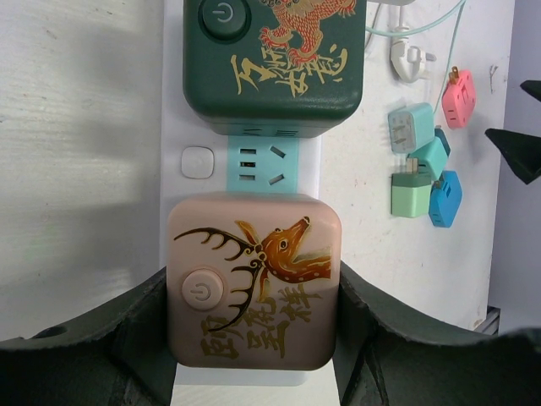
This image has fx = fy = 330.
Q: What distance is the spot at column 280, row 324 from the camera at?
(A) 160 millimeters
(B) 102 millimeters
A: B
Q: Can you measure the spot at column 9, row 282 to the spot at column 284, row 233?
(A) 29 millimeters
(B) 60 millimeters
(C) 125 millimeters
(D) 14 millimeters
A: C
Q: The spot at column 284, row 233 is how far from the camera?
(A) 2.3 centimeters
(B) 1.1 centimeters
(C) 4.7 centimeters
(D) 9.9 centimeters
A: D
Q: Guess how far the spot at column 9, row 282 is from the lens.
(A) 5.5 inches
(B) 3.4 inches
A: A
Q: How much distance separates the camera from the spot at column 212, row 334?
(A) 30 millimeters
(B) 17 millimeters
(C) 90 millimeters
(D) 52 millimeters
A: C
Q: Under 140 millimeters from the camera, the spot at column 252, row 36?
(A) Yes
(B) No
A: A
